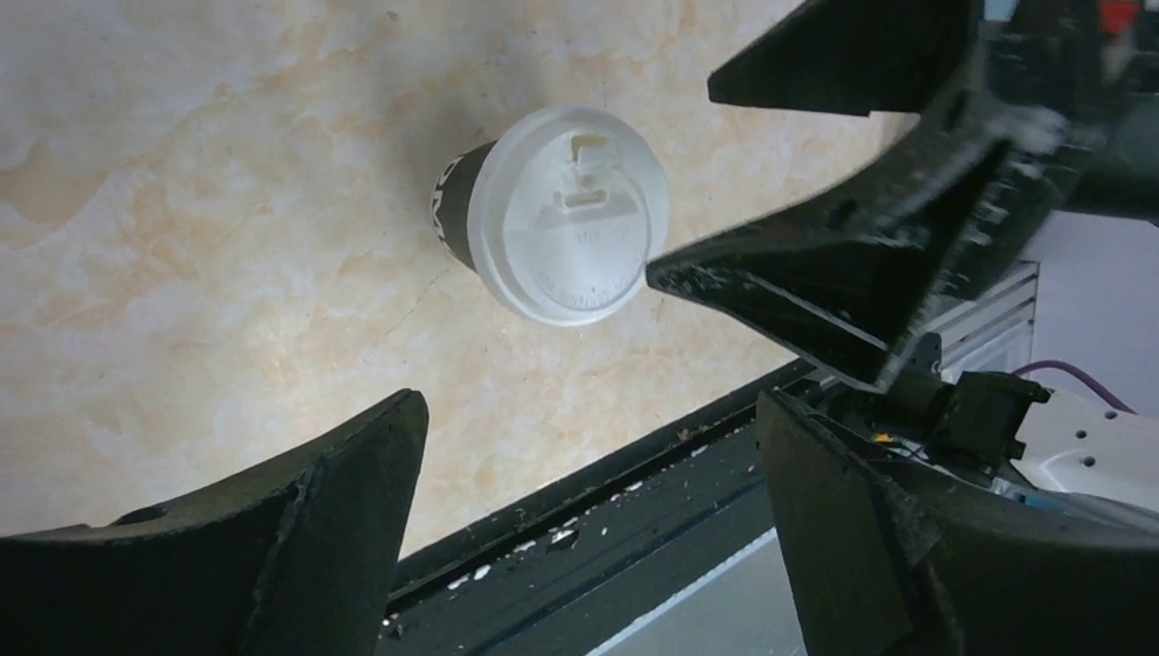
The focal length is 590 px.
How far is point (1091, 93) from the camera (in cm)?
9.0
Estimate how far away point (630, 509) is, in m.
0.445
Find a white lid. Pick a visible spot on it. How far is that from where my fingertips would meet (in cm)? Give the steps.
Where the fingertips would meet: pixel (589, 405), depth ≈ 14.9 cm
White lid: pixel (569, 194), depth ≈ 23.0 cm
Forward = object depth - fingertip depth = 23.0 - 14.9 = 8.1 cm
Right of the fingertips ≈ -0.8 cm
Down from the fingertips ≈ -7.1 cm
Distance = √(forward² + right² + down²) = √(8.1² + (-0.8)² + (-7.1)²) = 10.8 cm
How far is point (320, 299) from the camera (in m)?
0.303
